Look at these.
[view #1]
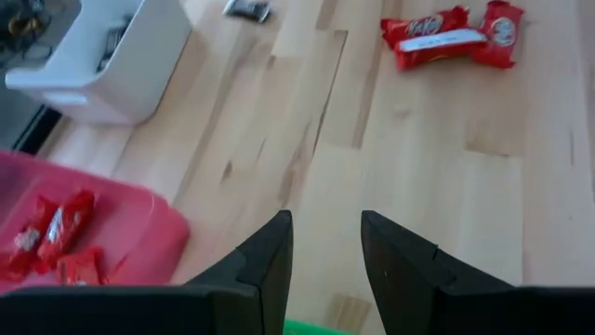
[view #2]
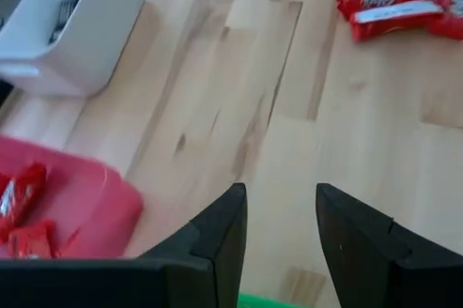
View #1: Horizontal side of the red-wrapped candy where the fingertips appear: left
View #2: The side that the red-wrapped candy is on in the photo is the right.
